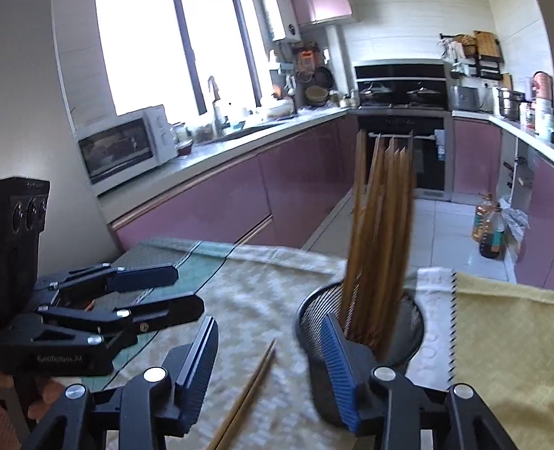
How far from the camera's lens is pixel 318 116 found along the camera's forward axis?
1835 millimetres

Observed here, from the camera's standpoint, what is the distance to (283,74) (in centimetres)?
222.0

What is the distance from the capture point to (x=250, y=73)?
2214 millimetres

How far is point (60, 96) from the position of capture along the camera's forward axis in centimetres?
41.4

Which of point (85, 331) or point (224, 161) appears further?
point (224, 161)

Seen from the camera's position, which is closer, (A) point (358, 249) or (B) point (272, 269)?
(A) point (358, 249)

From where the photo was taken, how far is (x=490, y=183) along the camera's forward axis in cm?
177.9

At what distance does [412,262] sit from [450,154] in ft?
3.591

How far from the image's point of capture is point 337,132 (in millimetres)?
2116

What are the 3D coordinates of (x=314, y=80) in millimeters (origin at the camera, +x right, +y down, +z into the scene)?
(392, -1500, 2548)

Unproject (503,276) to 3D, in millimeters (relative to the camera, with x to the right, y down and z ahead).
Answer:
(1313, 251, 1170)

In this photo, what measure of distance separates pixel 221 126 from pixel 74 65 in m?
0.983

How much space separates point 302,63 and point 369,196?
277.7 cm

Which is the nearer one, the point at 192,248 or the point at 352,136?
the point at 192,248

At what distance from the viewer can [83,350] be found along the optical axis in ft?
0.296

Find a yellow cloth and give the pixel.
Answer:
(536, 370)

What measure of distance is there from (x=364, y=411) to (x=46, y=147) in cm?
65.0

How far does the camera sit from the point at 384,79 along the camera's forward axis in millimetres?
2146
